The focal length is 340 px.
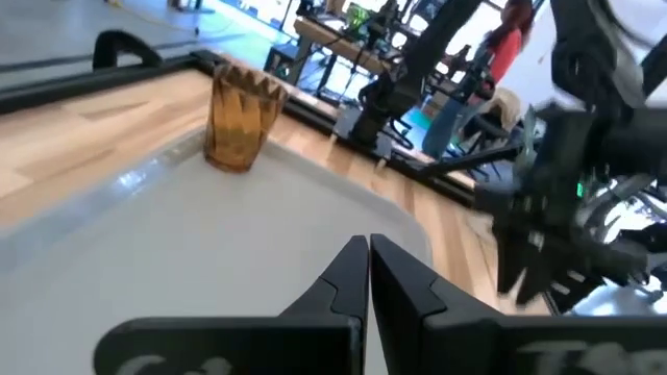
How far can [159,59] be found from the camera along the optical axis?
546mm

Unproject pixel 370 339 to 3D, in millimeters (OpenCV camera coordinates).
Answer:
(32, 140, 317)

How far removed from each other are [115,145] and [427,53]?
1.585ft

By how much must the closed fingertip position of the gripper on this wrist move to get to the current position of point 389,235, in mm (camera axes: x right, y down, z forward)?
(64, 44, 365)

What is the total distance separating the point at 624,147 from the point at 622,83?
0.195ft

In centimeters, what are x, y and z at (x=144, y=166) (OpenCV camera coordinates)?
(-20.1, -2.6, 35.1)

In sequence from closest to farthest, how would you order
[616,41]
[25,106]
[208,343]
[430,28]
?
[208,343] < [616,41] < [25,106] < [430,28]

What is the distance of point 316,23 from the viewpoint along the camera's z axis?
189.8cm

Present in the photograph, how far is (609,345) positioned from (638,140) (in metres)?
0.344

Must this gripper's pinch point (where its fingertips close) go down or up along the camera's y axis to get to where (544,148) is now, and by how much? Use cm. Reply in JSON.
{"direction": "up", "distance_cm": 6.2}

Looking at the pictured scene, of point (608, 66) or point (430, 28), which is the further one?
point (430, 28)

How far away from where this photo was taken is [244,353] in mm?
36

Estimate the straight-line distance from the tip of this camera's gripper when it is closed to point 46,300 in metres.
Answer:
0.244

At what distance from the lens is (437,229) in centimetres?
55.3

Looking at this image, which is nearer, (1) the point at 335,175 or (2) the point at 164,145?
(2) the point at 164,145

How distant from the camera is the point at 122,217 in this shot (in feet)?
1.006

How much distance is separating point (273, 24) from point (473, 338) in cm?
456.6

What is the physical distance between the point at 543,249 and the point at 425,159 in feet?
1.382

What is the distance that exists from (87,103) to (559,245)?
55.7cm

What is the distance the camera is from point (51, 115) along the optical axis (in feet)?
1.227

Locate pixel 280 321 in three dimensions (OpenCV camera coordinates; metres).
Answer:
(-0.006, 0.014, 0.035)

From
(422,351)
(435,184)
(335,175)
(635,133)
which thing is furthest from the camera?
(435,184)

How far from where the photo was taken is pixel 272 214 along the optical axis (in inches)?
15.92

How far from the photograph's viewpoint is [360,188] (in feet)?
1.663

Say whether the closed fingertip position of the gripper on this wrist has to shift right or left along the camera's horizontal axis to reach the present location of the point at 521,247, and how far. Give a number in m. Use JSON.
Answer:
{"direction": "right", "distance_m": 0.178}

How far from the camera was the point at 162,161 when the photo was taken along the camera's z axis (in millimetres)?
377

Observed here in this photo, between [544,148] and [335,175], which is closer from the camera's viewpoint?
[544,148]
